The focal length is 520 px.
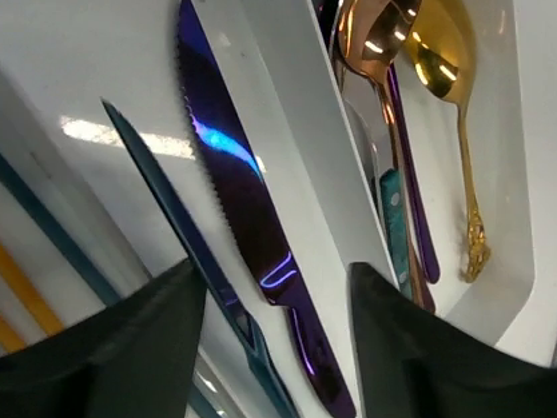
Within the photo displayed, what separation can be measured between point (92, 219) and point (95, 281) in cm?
1.9

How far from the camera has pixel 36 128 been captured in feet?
0.442

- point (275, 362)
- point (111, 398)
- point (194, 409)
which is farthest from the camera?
point (275, 362)

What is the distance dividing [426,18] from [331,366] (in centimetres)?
15.8

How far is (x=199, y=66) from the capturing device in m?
0.161

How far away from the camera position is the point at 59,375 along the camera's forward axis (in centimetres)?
6.7

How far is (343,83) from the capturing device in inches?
7.72

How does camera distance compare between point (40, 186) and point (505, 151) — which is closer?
point (40, 186)

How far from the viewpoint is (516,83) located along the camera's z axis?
236mm

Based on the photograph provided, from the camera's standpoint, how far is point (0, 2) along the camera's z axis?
0.401ft

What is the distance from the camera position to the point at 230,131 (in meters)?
0.175

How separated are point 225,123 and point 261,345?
0.093 m

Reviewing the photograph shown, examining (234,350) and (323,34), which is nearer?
(323,34)

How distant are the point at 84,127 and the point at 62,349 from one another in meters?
0.076

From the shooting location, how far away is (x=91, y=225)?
15.2cm

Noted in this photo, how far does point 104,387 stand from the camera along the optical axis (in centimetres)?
7.4

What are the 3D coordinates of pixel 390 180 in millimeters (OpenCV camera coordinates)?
(49, -12, 228)

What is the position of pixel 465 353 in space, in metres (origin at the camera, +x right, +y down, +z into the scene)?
(0.029, 0.022, 0.079)

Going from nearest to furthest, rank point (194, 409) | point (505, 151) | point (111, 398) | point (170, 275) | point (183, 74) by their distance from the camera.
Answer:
point (111, 398)
point (170, 275)
point (183, 74)
point (194, 409)
point (505, 151)

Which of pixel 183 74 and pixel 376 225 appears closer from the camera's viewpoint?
pixel 183 74

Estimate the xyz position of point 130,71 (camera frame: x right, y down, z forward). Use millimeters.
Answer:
(-42, -39, 148)

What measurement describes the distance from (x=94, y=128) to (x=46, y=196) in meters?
0.022

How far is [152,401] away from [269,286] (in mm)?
108
